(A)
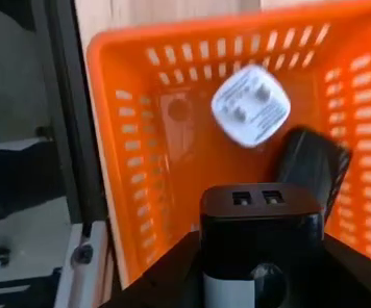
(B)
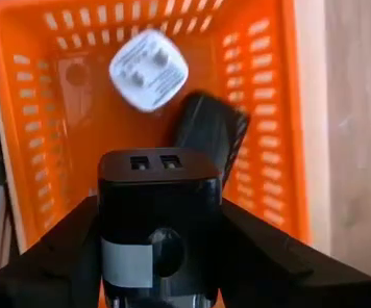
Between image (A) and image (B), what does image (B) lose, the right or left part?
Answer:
left
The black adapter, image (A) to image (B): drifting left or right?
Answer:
left
